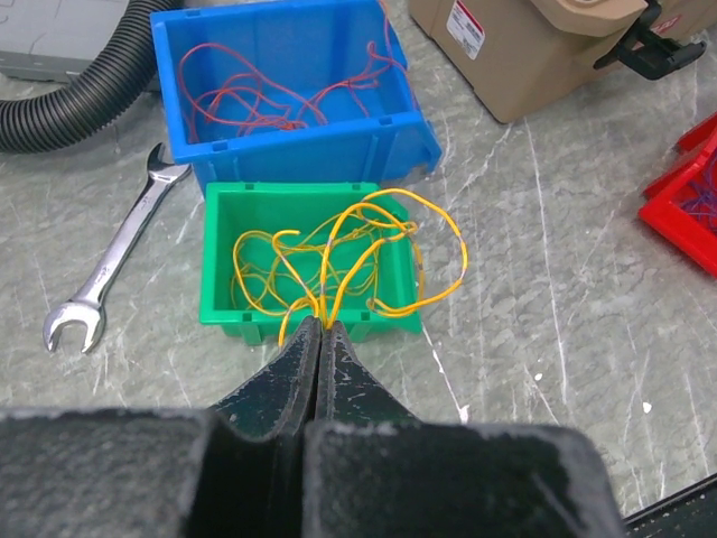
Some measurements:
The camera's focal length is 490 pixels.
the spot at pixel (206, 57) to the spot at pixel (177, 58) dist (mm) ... 33
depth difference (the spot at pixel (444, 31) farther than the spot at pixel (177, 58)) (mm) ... 125
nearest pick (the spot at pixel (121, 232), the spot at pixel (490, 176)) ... spot at pixel (121, 232)
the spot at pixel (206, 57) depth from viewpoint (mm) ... 453
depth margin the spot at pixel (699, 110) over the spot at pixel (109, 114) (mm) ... 183
